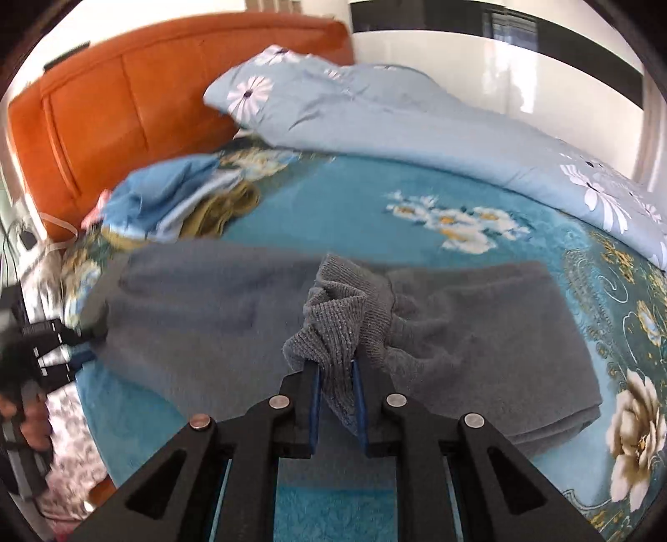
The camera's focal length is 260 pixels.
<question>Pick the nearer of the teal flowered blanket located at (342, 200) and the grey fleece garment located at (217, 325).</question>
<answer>The grey fleece garment.</answer>
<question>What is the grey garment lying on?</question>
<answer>The bed</answer>
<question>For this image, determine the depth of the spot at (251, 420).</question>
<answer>68 millimeters.</answer>
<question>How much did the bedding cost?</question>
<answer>I can't tell the price of the bedding from a photo.</answer>
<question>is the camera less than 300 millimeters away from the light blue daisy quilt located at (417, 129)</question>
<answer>No.</answer>
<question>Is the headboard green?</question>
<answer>No, the headboard is orange.</answer>
